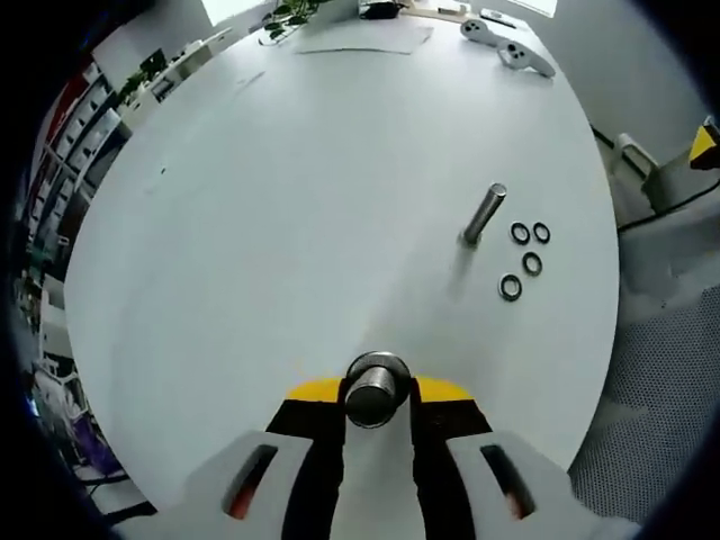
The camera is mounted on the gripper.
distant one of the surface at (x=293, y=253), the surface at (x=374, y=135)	the surface at (x=374, y=135)
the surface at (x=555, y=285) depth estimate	0.147 meters
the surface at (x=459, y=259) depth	0.158 meters
